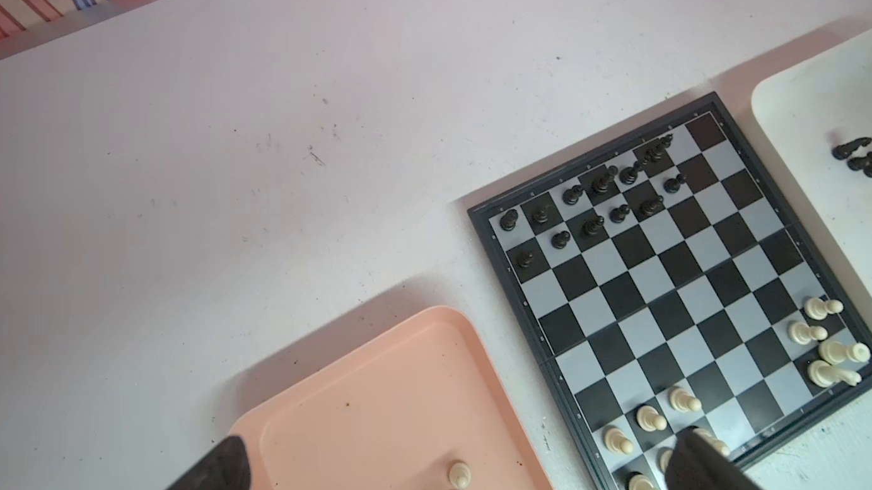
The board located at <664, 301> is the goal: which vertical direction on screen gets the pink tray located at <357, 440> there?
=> Up.
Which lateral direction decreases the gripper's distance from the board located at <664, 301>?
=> Right.
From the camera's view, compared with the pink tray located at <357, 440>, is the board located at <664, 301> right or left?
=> Right.
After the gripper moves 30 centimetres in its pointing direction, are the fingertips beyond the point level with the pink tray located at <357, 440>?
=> Yes.
